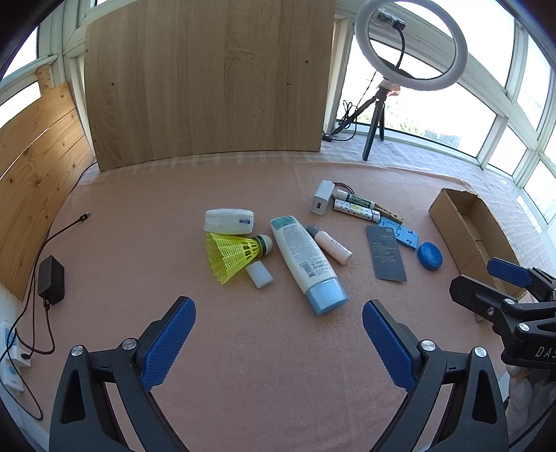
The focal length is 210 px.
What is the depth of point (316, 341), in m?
0.215
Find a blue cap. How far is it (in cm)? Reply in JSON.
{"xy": [327, 295], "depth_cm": 22.2}
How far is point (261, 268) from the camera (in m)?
0.254
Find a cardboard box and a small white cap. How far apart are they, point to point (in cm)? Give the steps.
Cardboard box: pixel (456, 226), depth ~ 28.7 cm
Small white cap: pixel (257, 270), depth ~ 25.1 cm
Difference across the image ~ 34.9 cm
Depth difference = 28.7 - 25.1 = 3.6 cm
Total distance = sqrt(difference across the image**2 + depth difference**2) = sqrt(34.9**2 + 3.6**2) = 35.1 cm
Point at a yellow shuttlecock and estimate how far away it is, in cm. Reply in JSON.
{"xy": [230, 253], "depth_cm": 22.6}
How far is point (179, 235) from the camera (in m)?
0.289
